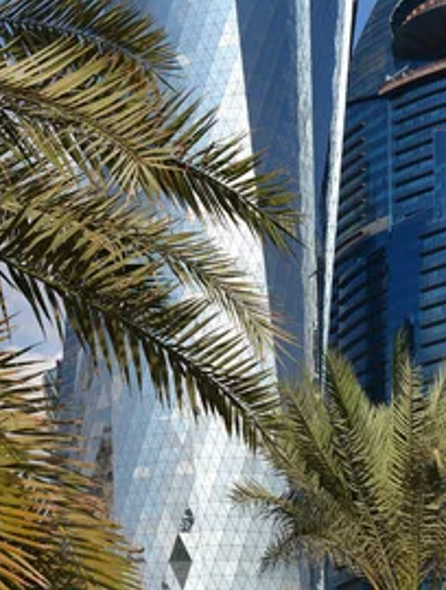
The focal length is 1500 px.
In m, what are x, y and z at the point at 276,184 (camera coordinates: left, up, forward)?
(-0.31, 0.64, 8.62)

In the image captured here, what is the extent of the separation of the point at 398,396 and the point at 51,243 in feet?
31.6

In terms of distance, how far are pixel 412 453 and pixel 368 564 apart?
1.62 meters

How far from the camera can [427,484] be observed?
17080 millimetres

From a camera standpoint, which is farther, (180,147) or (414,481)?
(414,481)

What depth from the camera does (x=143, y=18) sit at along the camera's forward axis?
30.1 ft

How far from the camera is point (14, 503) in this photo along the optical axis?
710 centimetres

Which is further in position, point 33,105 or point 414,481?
point 414,481

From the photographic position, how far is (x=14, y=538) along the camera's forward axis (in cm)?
694

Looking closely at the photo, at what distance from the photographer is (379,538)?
1725 cm

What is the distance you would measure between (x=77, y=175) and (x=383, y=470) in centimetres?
950

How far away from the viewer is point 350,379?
17.2m

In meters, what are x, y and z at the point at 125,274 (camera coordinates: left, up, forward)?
(0.54, 0.12, 8.38)

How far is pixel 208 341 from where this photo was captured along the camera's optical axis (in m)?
8.54

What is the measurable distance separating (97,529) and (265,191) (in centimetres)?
213

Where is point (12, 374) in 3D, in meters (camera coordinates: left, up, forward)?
(1.09, -0.41, 7.82)

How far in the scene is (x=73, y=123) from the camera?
26.3 feet

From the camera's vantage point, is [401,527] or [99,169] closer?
[99,169]

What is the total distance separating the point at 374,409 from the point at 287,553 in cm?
215

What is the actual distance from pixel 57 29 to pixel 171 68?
72 centimetres

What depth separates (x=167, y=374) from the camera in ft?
28.0
